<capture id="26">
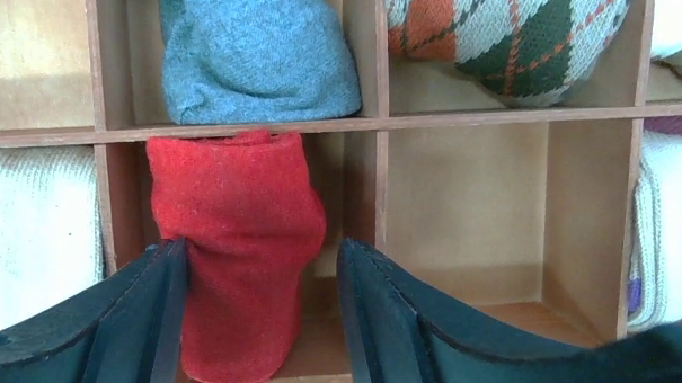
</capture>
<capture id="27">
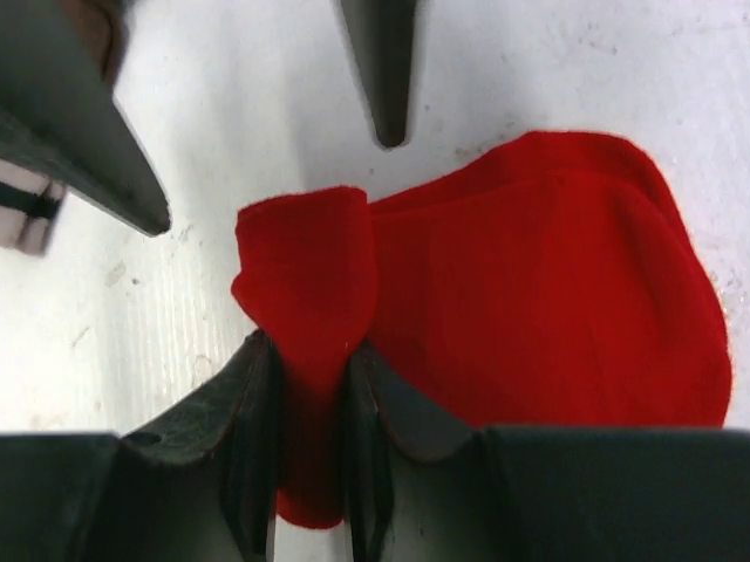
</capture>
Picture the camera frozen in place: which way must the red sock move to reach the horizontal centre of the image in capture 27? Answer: Left
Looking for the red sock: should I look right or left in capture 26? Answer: Left
